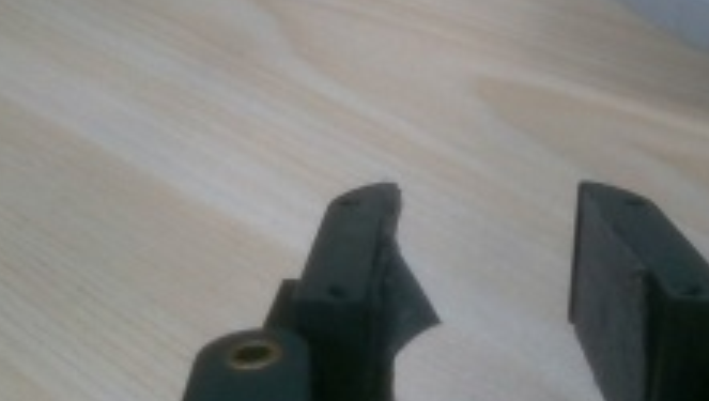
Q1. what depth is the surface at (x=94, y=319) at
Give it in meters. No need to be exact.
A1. 0.17m from the camera.

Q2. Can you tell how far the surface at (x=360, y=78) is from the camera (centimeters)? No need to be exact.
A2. 19cm.

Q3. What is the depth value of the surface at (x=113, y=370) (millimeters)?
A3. Looks like 160mm.

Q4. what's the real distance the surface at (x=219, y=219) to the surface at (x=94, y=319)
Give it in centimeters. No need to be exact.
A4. 4cm

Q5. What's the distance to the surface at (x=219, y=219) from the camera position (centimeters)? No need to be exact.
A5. The surface at (x=219, y=219) sits about 18cm away.

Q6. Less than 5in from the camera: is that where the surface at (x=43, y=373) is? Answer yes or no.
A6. No

